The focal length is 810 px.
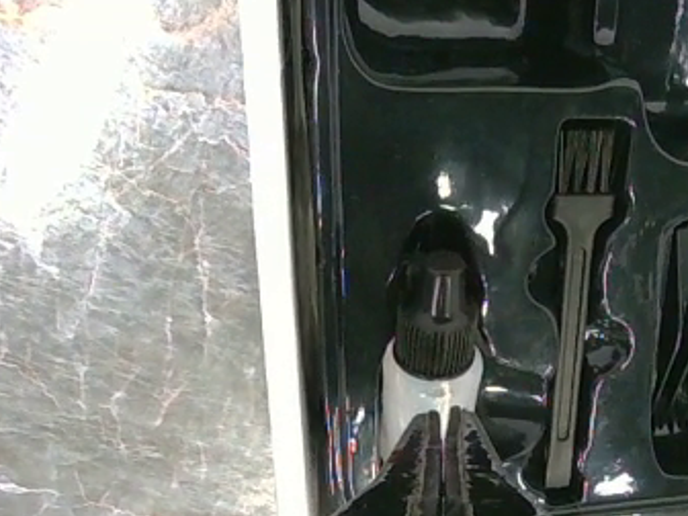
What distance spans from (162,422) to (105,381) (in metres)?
0.018

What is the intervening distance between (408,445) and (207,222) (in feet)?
0.315

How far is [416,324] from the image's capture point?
0.152 meters

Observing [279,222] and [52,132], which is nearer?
[279,222]

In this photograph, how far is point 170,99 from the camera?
195 millimetres

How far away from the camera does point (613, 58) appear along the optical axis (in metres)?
0.166

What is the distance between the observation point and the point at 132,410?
21.7 cm

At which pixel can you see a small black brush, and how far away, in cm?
[572, 312], 16.0 cm

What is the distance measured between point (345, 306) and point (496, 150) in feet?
0.134

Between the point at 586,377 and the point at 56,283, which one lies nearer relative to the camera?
the point at 586,377

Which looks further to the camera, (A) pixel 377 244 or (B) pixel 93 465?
(B) pixel 93 465

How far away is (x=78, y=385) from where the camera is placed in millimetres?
214

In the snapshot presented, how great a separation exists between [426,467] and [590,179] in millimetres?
70

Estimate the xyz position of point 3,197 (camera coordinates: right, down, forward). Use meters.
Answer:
(-0.078, -0.013, 0.199)

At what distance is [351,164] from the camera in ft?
0.482

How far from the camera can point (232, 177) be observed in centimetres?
20.1

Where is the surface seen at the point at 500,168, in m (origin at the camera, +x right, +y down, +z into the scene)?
(0.029, -0.017, 0.150)

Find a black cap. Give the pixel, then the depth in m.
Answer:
(437, 324), 0.150 m

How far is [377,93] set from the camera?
0.473ft
